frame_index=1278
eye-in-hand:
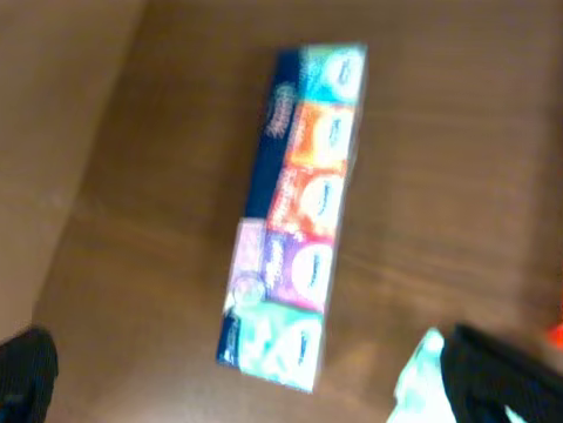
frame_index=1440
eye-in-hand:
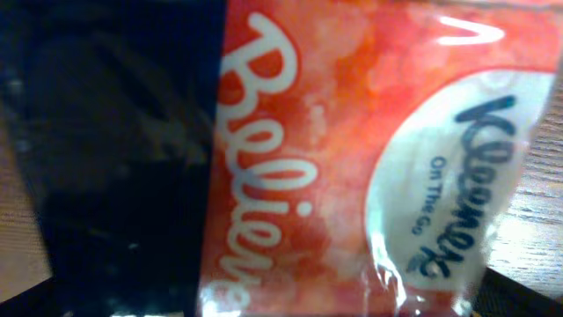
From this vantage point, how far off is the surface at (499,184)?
112 mm
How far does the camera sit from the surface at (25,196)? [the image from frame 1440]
107 mm
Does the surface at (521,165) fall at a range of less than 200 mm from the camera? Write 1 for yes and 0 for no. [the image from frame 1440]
1
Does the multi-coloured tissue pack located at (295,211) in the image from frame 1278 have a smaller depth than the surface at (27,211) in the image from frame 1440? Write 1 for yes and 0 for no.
0
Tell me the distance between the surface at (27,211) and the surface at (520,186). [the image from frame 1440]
194 mm
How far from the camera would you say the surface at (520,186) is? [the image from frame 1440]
113 mm
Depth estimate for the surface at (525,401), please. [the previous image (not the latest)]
72 mm
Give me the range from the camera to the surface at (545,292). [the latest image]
134 mm
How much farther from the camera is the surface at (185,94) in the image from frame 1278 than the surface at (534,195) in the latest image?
312 mm
